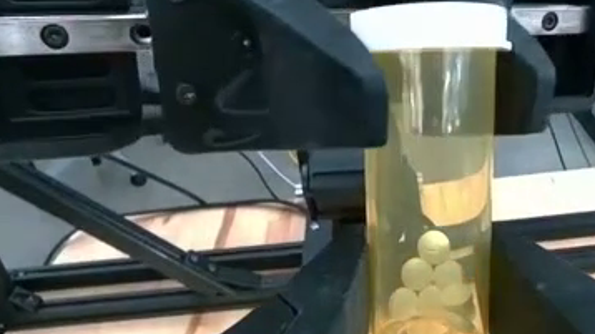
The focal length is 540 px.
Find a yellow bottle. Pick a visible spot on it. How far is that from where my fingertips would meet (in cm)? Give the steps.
Where the fingertips would meet: at (432, 245), depth ≈ 10.9 cm
Yellow bottle: at (432, 42), depth ≈ 8.9 cm
Ahead = object depth - fingertip depth = 8.9 - 10.9 = -2.0 cm
Right of the fingertips ≈ -0.2 cm
Down from the fingertips ≈ -3.7 cm
Distance = √(ahead² + right² + down²) = √((-2.0)² + (-0.2)² + (-3.7)²) = 4.2 cm
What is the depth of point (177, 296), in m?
0.529
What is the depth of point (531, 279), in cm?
7.8
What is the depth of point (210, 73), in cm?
12.7
